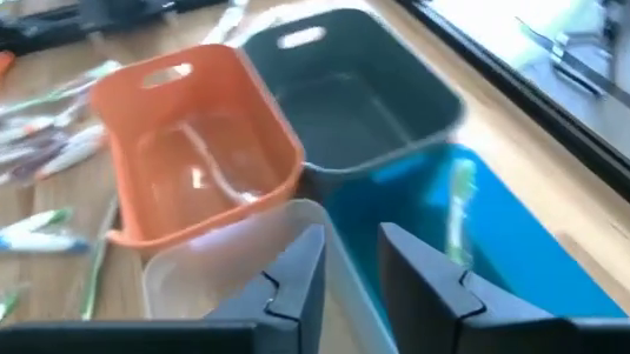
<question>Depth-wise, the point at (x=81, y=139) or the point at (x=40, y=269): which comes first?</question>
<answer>The point at (x=40, y=269)</answer>
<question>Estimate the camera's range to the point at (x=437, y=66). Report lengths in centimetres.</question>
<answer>Approximately 46.4 centimeters</answer>
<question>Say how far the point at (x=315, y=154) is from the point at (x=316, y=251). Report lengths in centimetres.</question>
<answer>Approximately 30.3 centimeters</answer>
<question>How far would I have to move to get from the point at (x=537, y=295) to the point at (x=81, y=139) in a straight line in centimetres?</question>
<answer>Approximately 44.7 centimeters</answer>
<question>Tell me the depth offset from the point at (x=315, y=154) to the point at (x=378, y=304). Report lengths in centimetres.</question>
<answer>Approximately -9.4 centimeters</answer>
